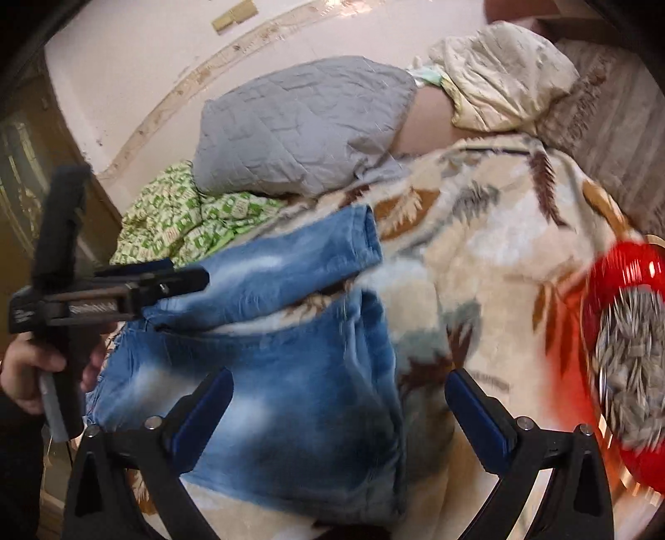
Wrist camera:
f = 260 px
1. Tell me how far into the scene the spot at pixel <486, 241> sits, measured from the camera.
about 238 mm
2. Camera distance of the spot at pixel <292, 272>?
about 322 mm
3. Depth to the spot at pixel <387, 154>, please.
about 493 mm
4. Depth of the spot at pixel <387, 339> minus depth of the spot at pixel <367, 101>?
about -250 mm
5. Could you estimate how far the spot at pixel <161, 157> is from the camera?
about 826 mm
